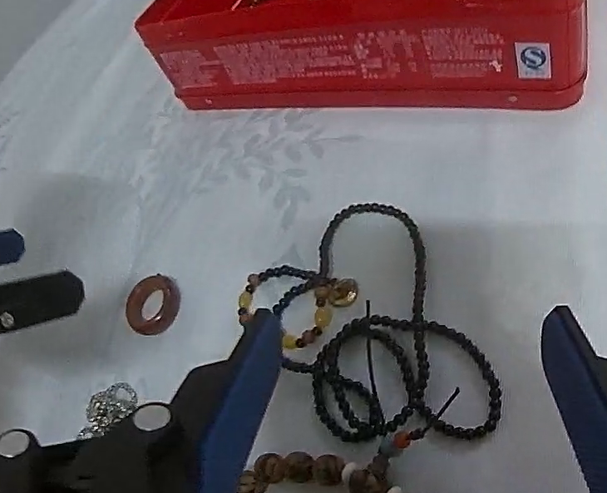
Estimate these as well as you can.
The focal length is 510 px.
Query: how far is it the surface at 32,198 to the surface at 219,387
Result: about 13.0 inches
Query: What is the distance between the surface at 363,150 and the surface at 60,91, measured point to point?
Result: about 13.8 inches
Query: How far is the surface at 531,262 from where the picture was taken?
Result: about 7.0 inches
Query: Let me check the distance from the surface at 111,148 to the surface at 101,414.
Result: about 7.4 inches
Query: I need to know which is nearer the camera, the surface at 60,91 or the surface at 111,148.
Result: the surface at 111,148
